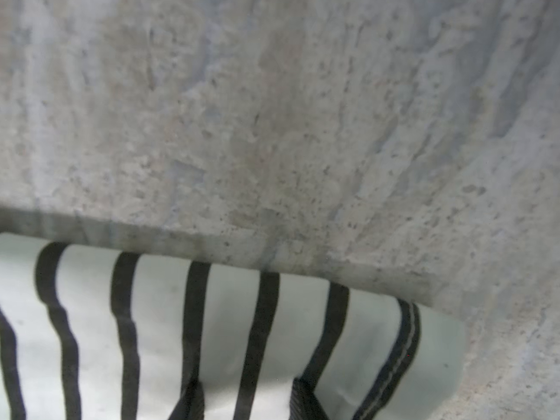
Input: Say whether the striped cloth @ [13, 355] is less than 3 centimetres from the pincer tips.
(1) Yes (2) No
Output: 2
